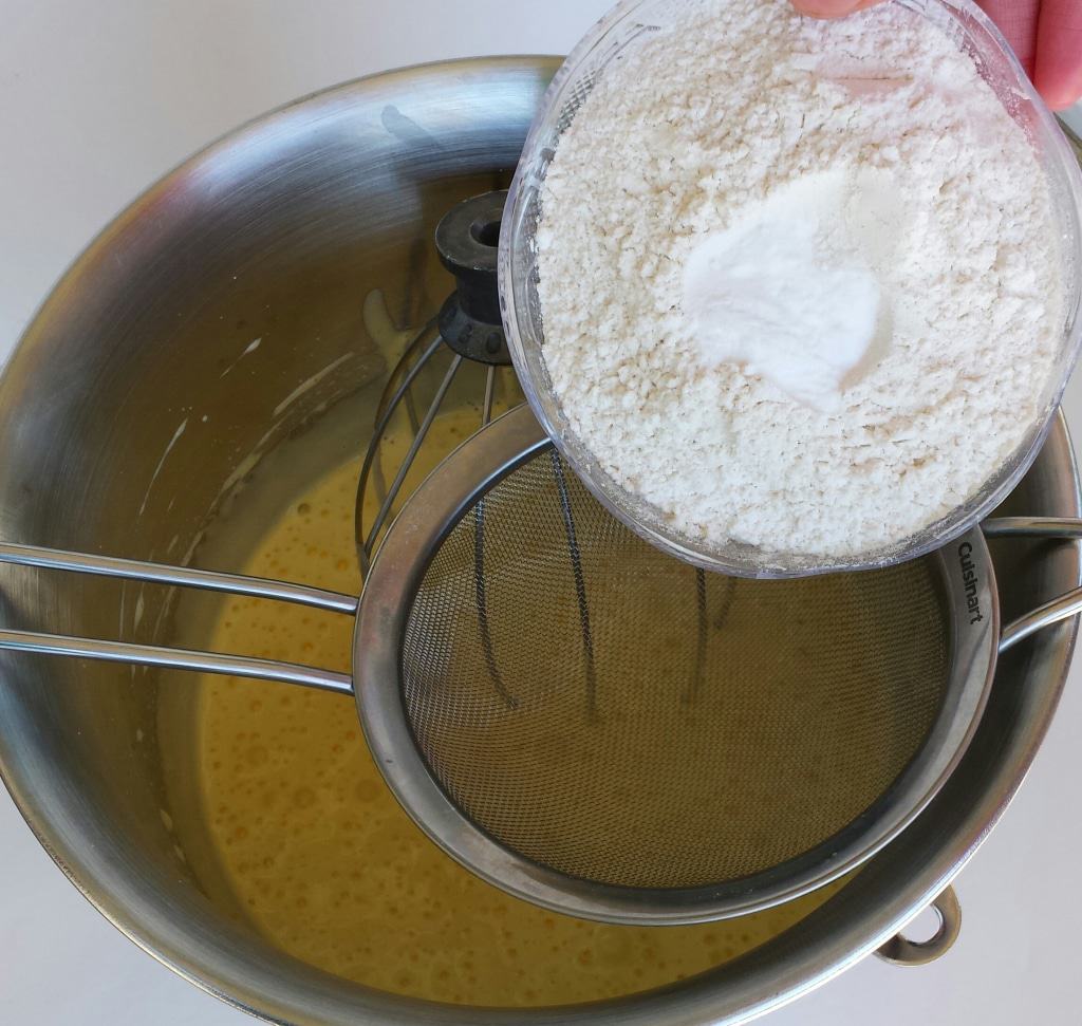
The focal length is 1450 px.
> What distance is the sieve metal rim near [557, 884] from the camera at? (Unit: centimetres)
about 31.2 cm
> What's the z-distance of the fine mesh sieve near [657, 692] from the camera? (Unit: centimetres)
about 35.7 cm
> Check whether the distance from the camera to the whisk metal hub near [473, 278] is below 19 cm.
no
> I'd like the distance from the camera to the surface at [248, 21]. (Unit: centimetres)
about 42.1 cm
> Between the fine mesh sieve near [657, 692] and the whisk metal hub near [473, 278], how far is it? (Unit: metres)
about 0.110 m
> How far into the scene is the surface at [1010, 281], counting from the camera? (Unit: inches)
about 10.8 in
